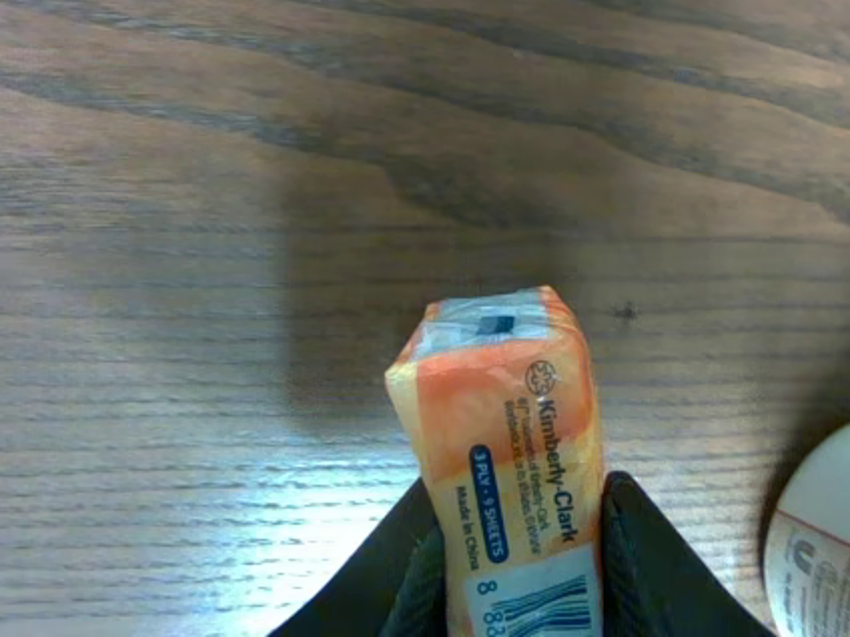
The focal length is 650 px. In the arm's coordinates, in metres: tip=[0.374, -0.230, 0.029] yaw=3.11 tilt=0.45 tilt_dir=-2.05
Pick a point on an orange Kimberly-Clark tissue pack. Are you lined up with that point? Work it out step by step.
Orange Kimberly-Clark tissue pack: pixel (504, 407)
Going straight down, the gripper lands at: (512, 507)
Gap right in the image: about -0.005 m
Gap up in the image: about 0.019 m
Image right, in the arm's axes = (cos(yaw), sin(yaw)) = (cos(3.11), sin(3.11)) = (-1.000, 0.032)
Image up, in the arm's axes = (-sin(yaw), cos(yaw)) = (-0.032, -1.000)
Move = gap right * image right + gap up * image up = -0.005 * (-1.000, 0.032) + 0.019 * (-0.032, -1.000) = (0.004, -0.019) m
Goal = tip + move = (0.374, -0.230) + (0.004, -0.019) = (0.378, -0.249) m
Distance to move = sqrt(0.004^2 + (-0.019)^2) = 0.019 m
Lined up (within 0.02 m)? 0.019 < 0.02, so yes
